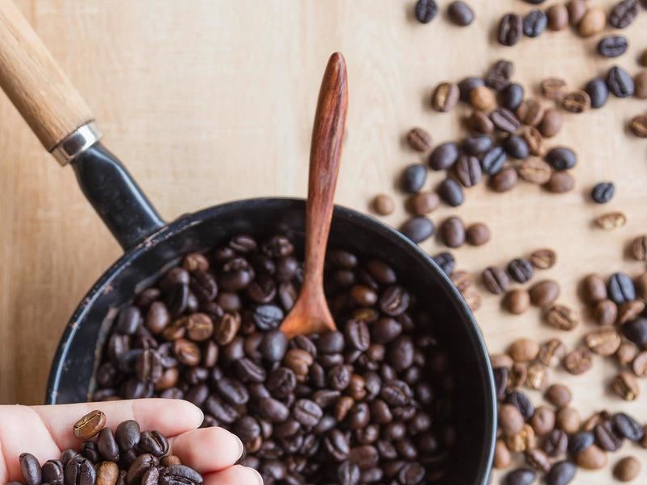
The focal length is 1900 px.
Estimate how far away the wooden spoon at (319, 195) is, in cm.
61.5
